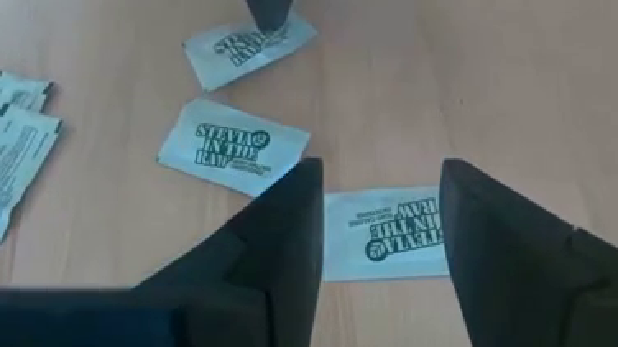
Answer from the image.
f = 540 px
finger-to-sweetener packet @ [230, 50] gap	167 millimeters
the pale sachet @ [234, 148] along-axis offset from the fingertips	118 millimeters
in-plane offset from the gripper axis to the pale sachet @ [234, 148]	left by 53 millimeters and down by 46 millimeters
